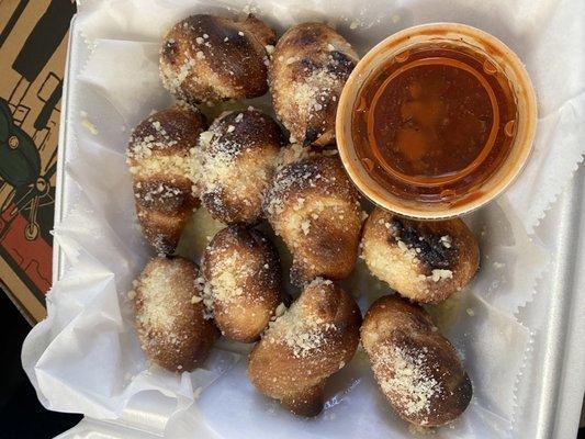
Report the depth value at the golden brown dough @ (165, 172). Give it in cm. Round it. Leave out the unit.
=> 46
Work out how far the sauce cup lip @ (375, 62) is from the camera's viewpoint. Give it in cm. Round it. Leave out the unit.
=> 42
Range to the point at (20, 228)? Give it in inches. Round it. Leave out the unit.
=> 23
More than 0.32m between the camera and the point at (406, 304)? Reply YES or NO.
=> YES
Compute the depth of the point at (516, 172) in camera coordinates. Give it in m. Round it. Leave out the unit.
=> 0.40
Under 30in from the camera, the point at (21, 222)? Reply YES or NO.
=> YES
